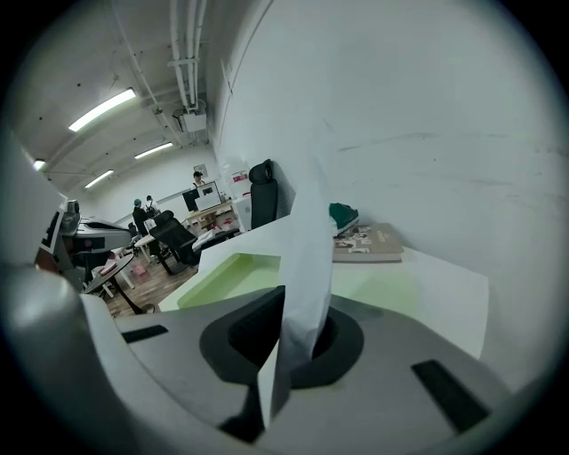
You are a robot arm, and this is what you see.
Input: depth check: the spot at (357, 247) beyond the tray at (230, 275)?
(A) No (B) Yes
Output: (A) No
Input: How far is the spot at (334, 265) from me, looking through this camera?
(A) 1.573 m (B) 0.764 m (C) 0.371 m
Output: (C) 0.371 m
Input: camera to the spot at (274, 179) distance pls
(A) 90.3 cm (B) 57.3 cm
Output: (A) 90.3 cm
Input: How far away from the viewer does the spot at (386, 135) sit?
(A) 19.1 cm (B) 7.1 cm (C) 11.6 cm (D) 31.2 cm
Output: (D) 31.2 cm
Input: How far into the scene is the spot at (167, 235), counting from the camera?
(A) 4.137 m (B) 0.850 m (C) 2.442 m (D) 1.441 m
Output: (D) 1.441 m
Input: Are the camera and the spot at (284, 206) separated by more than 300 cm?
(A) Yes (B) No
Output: (B) No
